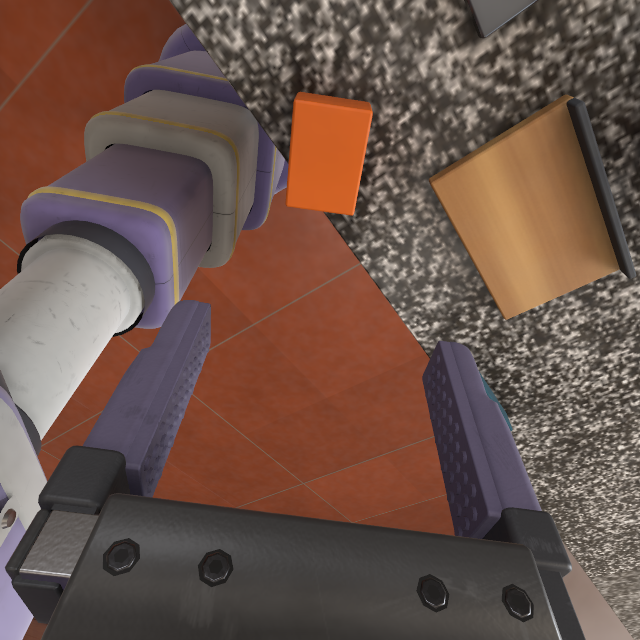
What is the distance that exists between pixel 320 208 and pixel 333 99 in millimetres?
70

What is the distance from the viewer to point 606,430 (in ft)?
1.56

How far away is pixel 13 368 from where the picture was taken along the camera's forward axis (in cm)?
27.8

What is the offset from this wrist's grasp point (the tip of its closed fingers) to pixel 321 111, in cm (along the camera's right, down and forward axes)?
(0.0, -13.7, 13.0)

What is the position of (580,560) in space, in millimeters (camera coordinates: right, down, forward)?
(418, 385, 668)

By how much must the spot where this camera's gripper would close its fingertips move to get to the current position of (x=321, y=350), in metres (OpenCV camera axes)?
(0.005, 0.118, 1.569)

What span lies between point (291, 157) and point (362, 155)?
0.154 feet

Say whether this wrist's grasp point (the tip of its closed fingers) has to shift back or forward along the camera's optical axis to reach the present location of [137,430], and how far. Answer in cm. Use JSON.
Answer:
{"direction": "back", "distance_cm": 4.5}

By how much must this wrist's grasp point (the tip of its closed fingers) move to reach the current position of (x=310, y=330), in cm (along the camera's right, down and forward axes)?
(-3.8, 3.4, 150.8)

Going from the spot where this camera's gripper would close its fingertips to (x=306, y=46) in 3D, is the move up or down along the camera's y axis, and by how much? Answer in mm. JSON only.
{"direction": "up", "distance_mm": 180}

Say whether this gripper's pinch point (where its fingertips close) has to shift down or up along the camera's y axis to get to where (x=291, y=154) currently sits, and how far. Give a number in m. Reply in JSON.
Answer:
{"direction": "up", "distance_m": 0.117}

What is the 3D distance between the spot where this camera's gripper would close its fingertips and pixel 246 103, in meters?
0.23

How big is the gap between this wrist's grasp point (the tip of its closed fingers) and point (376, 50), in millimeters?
225

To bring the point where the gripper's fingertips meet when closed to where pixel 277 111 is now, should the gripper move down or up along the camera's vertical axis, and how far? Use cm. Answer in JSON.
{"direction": "up", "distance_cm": 15.1}

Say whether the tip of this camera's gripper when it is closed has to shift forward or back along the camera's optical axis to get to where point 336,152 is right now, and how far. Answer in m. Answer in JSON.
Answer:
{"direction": "forward", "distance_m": 0.144}

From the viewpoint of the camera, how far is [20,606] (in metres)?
0.25

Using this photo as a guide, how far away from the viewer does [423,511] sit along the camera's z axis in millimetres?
2420

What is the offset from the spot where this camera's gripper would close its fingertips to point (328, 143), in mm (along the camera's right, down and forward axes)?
(5, -122, 141)

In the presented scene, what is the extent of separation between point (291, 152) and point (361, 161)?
0.153 ft

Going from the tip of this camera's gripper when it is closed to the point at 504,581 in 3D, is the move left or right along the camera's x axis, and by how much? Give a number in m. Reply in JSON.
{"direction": "right", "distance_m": 0.027}
